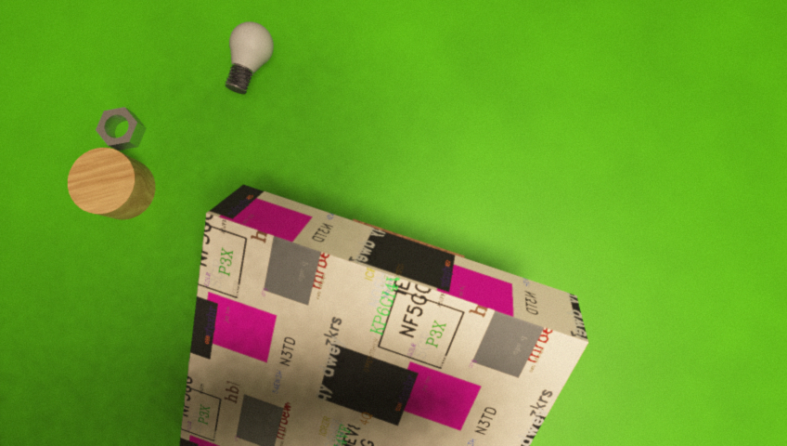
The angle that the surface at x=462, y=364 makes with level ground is 33°.
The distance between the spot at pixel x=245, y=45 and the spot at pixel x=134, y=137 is 7.7 centimeters.
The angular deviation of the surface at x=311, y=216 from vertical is 33°.
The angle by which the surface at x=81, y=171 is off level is 0°.
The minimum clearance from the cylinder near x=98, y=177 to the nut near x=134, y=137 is 0.5 centimeters.
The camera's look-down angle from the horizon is 83°.
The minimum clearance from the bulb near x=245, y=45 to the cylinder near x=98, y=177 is 6.0 centimeters.
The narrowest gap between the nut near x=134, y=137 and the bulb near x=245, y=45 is 5.0 centimeters.
